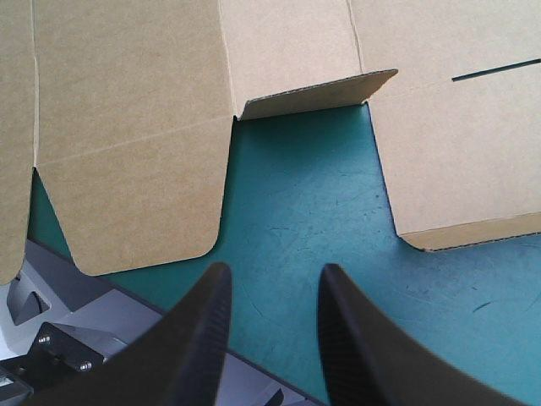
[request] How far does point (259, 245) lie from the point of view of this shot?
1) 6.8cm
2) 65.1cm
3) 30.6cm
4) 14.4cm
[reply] 3) 30.6cm
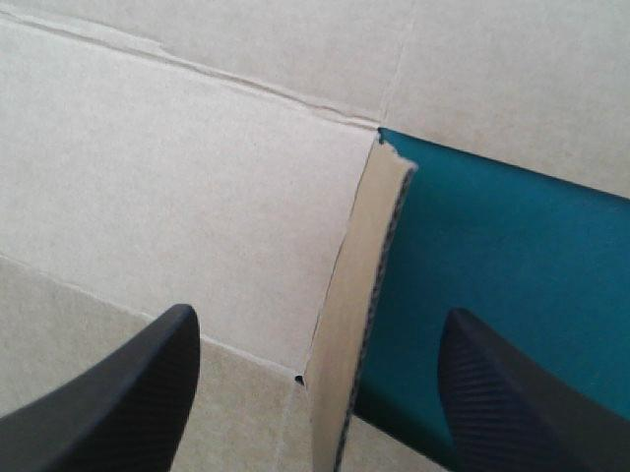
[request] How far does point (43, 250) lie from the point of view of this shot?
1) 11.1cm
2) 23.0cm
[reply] 2) 23.0cm
